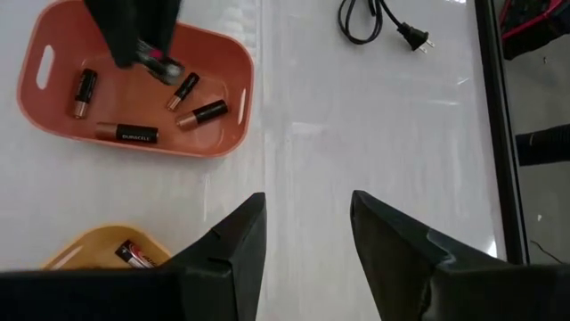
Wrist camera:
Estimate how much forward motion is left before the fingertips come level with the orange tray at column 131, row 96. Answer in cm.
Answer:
16.7 cm in the pointing direction.
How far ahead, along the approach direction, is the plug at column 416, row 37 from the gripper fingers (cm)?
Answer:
30.4 cm from the fingertips.
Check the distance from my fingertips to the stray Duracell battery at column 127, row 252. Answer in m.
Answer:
Estimated at 0.175 m.
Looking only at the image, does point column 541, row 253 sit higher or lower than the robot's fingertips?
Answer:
In the image, point column 541, row 253 appears lower than the robot's fingertips.
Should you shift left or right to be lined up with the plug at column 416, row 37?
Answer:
Right for the plug at column 416, row 37.
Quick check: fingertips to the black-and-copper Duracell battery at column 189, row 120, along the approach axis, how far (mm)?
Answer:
164 mm in the pointing direction.
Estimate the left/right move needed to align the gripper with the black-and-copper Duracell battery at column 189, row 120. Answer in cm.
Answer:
Around 9.7 cm left.
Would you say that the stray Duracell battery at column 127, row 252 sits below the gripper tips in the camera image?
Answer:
Yes.
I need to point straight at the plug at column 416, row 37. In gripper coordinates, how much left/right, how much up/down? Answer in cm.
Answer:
Move 15.7 cm right and 7.3 cm up.
